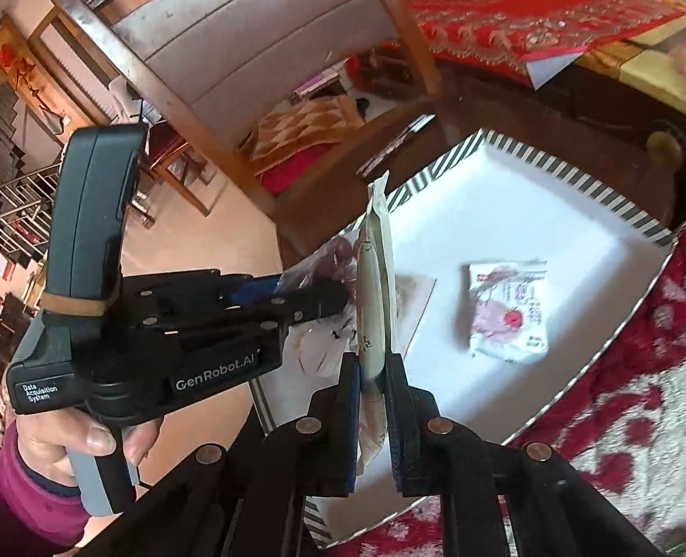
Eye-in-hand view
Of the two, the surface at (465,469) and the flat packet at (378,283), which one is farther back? The flat packet at (378,283) sits farther back.
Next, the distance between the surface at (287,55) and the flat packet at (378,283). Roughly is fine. I'd say 39 centimetres.
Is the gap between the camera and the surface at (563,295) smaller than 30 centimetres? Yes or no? Yes.
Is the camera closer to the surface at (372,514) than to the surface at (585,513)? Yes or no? No.
